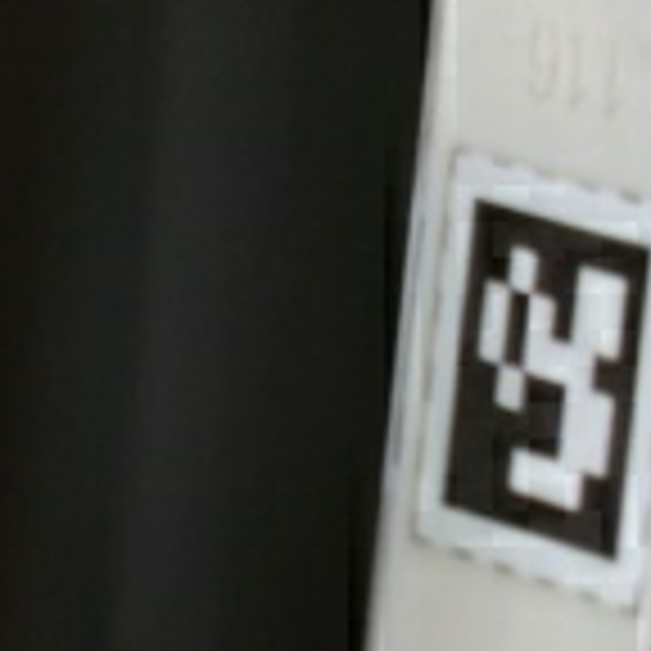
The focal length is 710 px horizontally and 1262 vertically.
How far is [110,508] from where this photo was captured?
0.359 ft

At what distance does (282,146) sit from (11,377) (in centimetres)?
4.6

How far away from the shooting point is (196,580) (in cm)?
10.8

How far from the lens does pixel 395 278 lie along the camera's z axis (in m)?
0.11

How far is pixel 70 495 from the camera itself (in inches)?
4.33

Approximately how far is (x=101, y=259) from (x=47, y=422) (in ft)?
0.05

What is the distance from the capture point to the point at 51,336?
111mm

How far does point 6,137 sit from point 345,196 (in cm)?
5.2

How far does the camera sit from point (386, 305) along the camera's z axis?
4.24 inches

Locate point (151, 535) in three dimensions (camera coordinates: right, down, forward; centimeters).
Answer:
(-2.6, 1.8, 10.9)

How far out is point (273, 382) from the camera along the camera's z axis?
0.355ft

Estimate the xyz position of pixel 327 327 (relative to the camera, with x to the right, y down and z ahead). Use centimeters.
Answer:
(0.0, 0.0, 10.8)

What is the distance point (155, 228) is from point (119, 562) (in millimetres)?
29

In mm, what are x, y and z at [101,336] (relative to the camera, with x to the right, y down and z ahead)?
(-34, 1, 110)

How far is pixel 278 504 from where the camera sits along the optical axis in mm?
108

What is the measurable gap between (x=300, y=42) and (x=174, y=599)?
0.05 metres

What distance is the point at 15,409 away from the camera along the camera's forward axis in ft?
0.36
